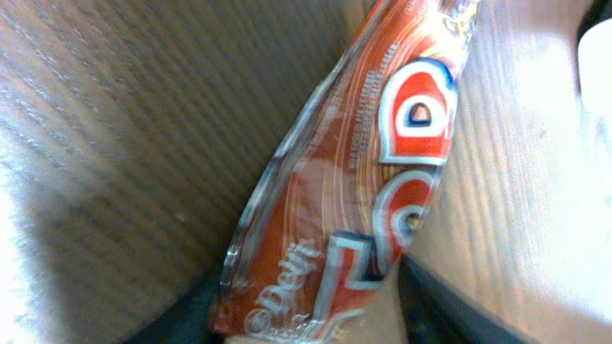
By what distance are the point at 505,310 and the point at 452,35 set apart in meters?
0.26

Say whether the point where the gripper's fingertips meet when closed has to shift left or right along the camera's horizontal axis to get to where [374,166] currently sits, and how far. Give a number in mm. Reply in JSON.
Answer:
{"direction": "right", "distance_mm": 19}

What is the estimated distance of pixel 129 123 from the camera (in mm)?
74

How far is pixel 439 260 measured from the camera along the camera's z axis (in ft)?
0.57

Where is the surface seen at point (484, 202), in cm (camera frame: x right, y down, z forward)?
(11.4, 2.0, 19.3)

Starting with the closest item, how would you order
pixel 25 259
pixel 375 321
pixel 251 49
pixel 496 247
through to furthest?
pixel 25 259
pixel 251 49
pixel 375 321
pixel 496 247

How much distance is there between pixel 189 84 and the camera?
0.264ft

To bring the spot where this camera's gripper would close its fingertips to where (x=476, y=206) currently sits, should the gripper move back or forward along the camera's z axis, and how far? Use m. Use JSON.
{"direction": "forward", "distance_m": 0.094}

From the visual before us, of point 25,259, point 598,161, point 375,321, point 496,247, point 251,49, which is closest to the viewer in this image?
point 25,259

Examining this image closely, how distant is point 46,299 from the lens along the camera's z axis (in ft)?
0.23

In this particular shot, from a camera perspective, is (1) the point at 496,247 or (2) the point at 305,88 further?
(1) the point at 496,247

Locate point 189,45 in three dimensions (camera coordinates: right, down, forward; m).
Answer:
(-0.029, -0.032, 0.079)

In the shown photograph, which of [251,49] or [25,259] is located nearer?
[25,259]

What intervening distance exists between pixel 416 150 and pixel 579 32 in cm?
25.9

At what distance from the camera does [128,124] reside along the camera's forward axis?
0.243 ft

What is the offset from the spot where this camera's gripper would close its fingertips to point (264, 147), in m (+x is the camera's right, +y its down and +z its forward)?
(-0.012, -0.042, 0.001)

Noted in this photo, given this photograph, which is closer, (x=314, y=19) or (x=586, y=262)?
(x=314, y=19)

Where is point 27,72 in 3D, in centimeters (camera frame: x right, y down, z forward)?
(-5.6, -2.0, 6.2)

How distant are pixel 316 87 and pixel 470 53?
0.325ft

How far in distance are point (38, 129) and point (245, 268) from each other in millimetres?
55

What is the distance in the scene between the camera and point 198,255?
0.09 meters

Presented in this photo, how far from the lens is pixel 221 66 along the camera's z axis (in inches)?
3.33

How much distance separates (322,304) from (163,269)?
44mm

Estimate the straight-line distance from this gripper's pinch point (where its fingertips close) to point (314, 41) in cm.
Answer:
7.7

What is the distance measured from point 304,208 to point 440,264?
130mm

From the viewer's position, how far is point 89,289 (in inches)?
2.97

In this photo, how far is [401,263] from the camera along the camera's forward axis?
84 millimetres
